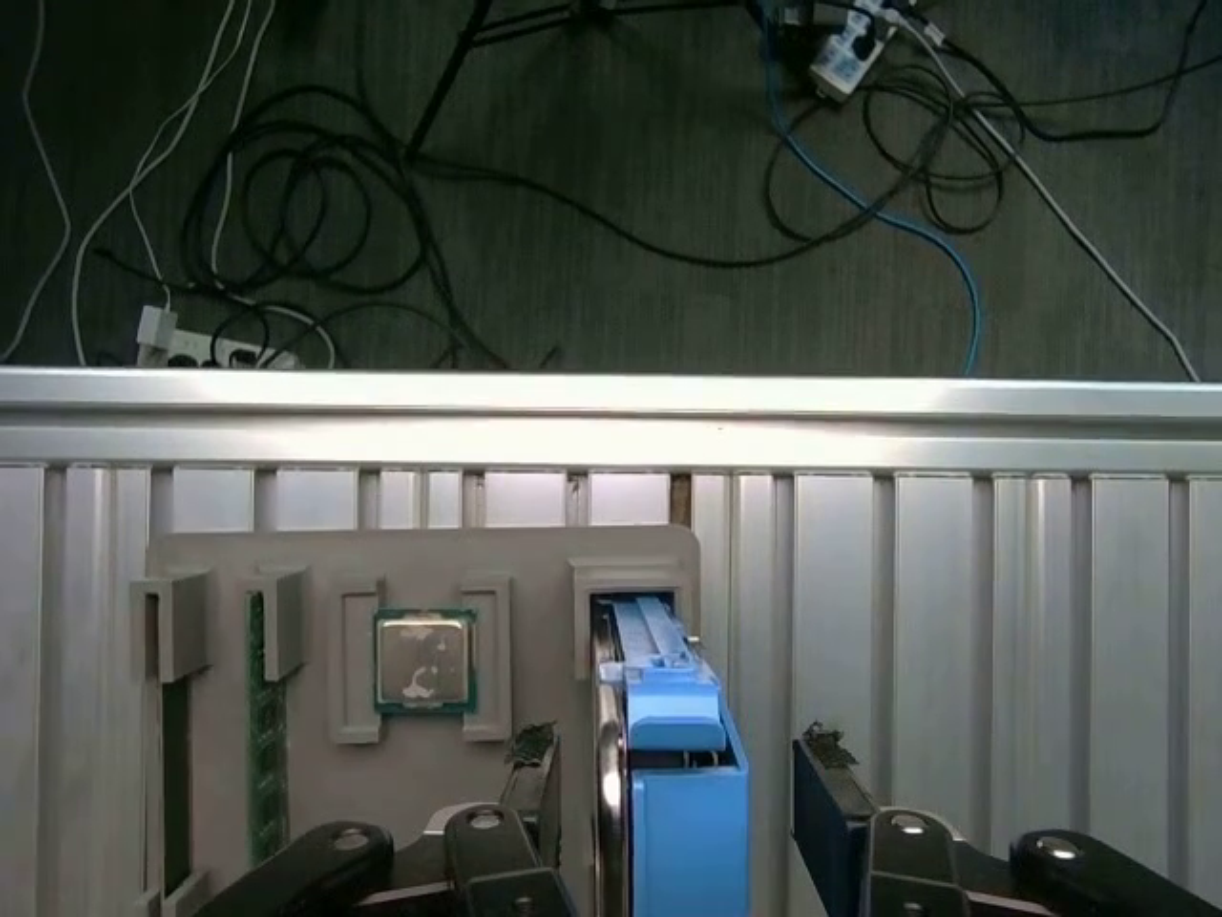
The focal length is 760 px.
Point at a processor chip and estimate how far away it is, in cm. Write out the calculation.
Pixel: (424, 661)
Edge pixels: (424, 612), (424, 711)
Size in pixels = 711 - 612 = 99 px
True size ≈ 3.6 cm
Depth = focal length · true size / size in pixels = 760 · 3.6 / 99 = 27.6 cm
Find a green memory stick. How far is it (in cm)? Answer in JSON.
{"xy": [264, 734], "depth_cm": 26.0}
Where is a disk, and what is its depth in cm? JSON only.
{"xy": [673, 767], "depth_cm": 13.4}
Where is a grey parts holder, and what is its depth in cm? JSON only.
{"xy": [422, 562], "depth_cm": 27.9}
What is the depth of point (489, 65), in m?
1.122
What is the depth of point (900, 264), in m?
1.137
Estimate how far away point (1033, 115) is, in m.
1.143
